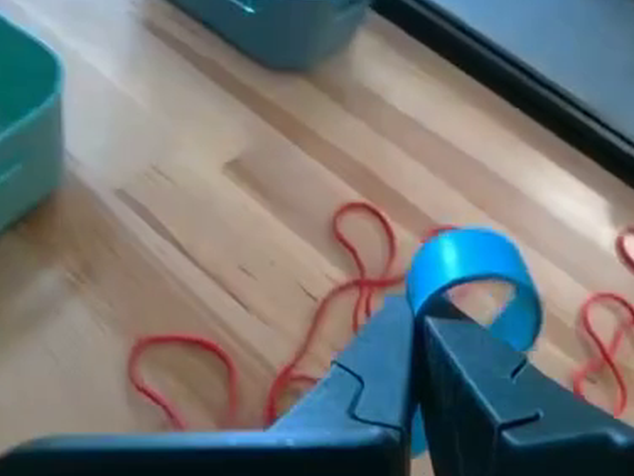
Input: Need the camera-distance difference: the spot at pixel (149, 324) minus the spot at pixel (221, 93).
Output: -8.1 centimeters
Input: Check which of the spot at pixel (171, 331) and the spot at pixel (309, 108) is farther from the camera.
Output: the spot at pixel (309, 108)
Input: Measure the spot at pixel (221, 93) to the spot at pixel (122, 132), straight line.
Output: 6.0 centimeters
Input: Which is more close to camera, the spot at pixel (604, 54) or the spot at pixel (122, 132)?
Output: the spot at pixel (122, 132)
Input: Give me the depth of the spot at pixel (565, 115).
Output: 34.2 centimeters
